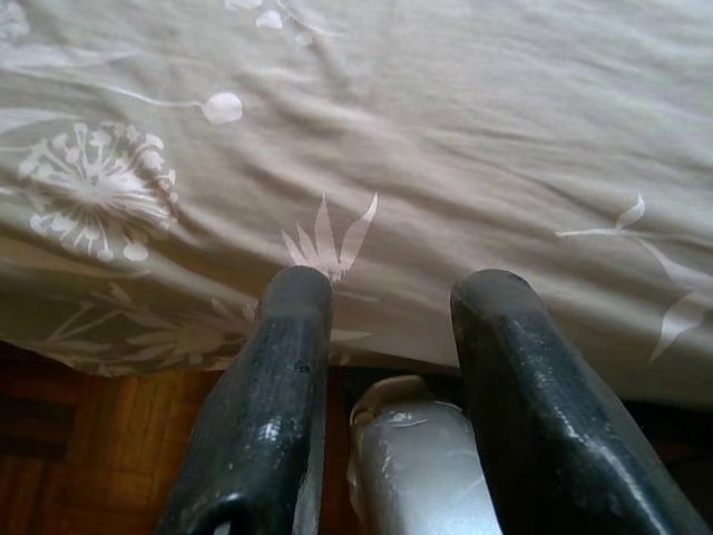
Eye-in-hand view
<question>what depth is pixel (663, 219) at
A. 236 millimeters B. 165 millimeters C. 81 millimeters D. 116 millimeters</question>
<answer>A. 236 millimeters</answer>
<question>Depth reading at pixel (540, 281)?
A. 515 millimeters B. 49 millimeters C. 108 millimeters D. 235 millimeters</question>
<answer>D. 235 millimeters</answer>
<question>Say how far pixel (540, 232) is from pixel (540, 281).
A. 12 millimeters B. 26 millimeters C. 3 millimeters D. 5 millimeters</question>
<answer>B. 26 millimeters</answer>
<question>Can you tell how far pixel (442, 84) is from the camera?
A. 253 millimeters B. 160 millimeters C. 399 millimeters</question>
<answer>A. 253 millimeters</answer>
